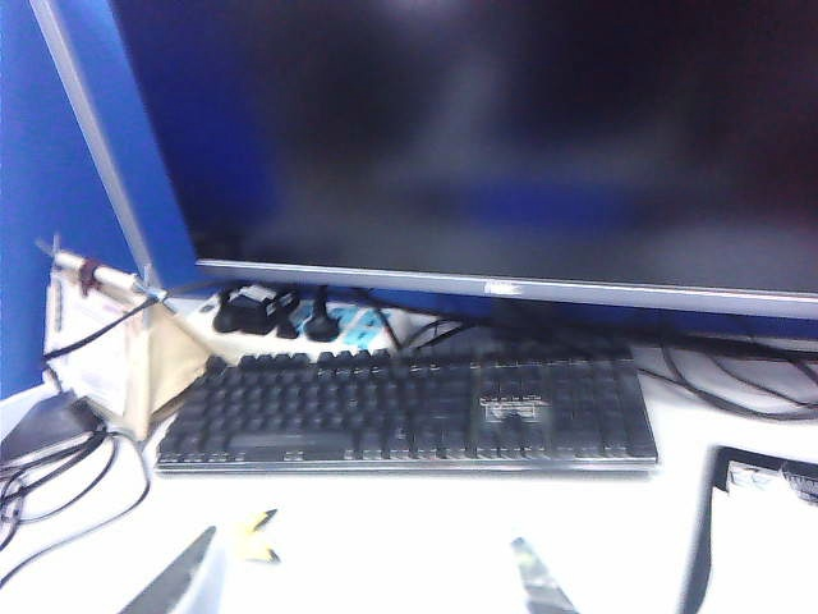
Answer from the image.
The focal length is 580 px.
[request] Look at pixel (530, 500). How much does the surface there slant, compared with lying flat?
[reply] Roughly 0°.
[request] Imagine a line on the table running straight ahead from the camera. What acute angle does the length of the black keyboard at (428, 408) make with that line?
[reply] Roughly 78°.
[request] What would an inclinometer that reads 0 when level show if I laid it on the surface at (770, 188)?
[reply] Roughly 83°.
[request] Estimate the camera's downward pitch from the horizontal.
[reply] Roughly 31°.
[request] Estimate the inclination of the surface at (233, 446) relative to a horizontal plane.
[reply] Roughly 12°.
